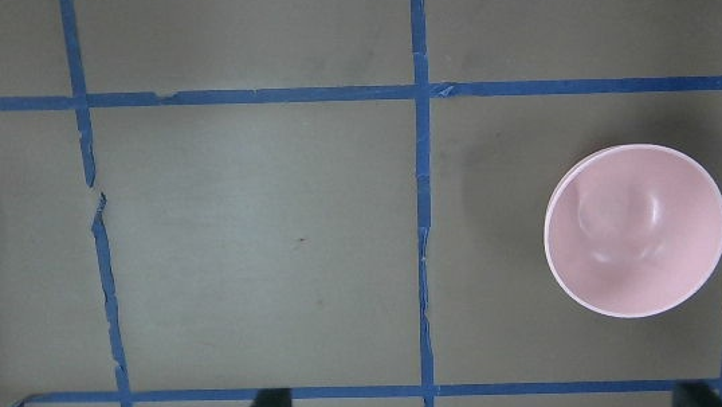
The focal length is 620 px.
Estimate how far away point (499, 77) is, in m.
0.438
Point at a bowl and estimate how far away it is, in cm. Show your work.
Location: (636, 216)
Edge pixels: (635, 144), (635, 316)
Apparent size = 316 - 144 = 172 px
Physical size ≈ 11.8 cm
Distance from the camera = focal length × physical size / apparent size = 620 × 11.8 / 172 = 42.5 cm
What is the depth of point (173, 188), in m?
0.457
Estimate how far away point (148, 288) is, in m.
0.475
